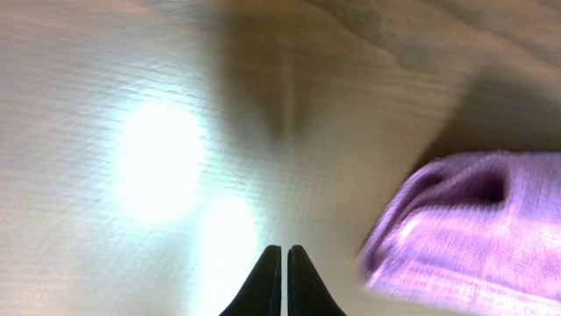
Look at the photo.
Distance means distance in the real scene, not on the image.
**What's the length of the vector from the point at (538,89) to the point at (529,125)? Reply in plain English.**
The 3D distance between the point at (538,89) and the point at (529,125) comes to 1.8 cm.

**If I'm looking through this camera, how far away is the point at (236,97)? Reply in plain English.**
Relative to the camera, the point at (236,97) sits at a depth of 11.5 cm.

**distance from the point at (72,276) to the point at (244,152)? Reply in plain English.**
The segment joining the point at (72,276) and the point at (244,152) has a length of 11.2 cm.

